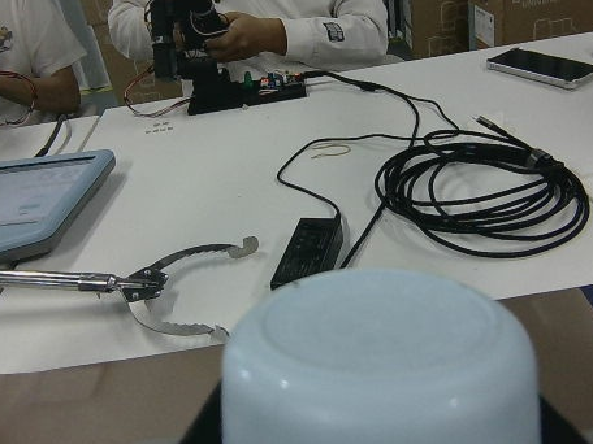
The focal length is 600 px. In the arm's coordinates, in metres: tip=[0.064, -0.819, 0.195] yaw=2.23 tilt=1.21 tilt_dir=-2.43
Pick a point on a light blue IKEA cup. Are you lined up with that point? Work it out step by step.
Light blue IKEA cup: at (368, 378)
Where the gripper would land if lowered straight down: below the picture
Gap right in the picture ~ 0.002 m
Gap up in the picture ~ -0.045 m (measured parallel to the ground, though from here the point appears above the landing spot)
Picture right, in the arm's axes = (cos(yaw), sin(yaw)) = (cos(2.23), sin(2.23)) = (-0.612, 0.790)
Picture up, in the arm's axes = (-sin(yaw), cos(yaw)) = (-0.790, -0.612)
Move = gap right * picture right + gap up * picture up = 0.002 * (-0.612, 0.790) + (-0.045) * (-0.790, -0.612) = (0.034, 0.029) m
Goal = tip + move = (0.064, -0.819) + (0.034, 0.029) = (0.098, -0.790) m
Length of the move = sqrt(0.034**2 + 0.029**2) = 0.045 m
Lined up (within 0.02 m)? 0.045 >= 0.02, so no
